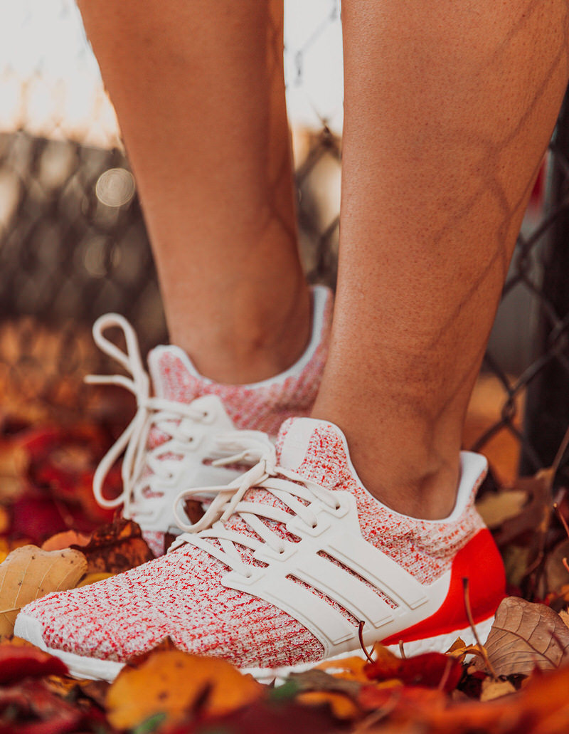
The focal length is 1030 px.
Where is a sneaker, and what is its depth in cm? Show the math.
Position in the image: (289, 572)
Edges: (18, 624), (488, 536)
Size in the image = sqrt((488 - 18)^2 + (624 - 536)^2) = 478 px
Physical size: about 27.5 cm
Depth = focal length * physical size / size in the image = 1030 * 27.5 / 478 = 59.3 cm
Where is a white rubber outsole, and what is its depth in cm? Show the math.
Position in the image: (259, 675)
Edges: (18, 634), (483, 641)
Size in the image = sqrt((483 - 18)^2 + (641 - 634)^2) = 465 px
Physical size: about 25.4 cm
Depth = focal length * physical size / size in the image = 1030 * 25.4 / 465 = 56.3 cm
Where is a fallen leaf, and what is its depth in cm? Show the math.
Position in the image: (178, 688)
Edges: (108, 695), (256, 681)
Size in the image = sqrt((256 - 108)^2 + (695 - 681)^2) = 149 px
Physical size: about 6.8 cm
Depth = focal length * physical size / size in the image = 1030 * 6.8 / 149 = 47.0 cm
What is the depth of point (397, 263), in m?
0.586
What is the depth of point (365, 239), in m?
0.591
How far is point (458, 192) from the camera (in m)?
0.573
